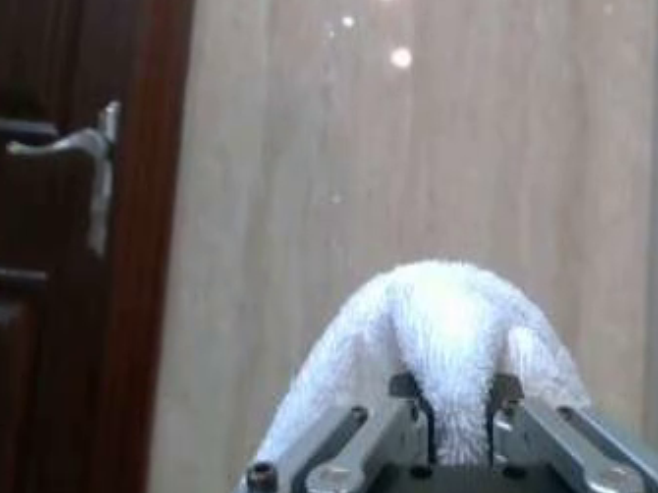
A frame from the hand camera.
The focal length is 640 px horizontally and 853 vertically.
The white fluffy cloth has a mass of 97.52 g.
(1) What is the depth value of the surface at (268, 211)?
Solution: 0.695 m
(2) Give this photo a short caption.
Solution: Robot gripper holding a white cloth
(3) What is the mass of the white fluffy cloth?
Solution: The white fluffy cloth has a mass of 97.52 g.
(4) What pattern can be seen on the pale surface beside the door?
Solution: It has soft, streaky bands in beige and grey tones.
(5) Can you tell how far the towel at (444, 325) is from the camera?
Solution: 0.198 m
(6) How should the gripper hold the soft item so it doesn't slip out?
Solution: Keep the jaws firmly closed
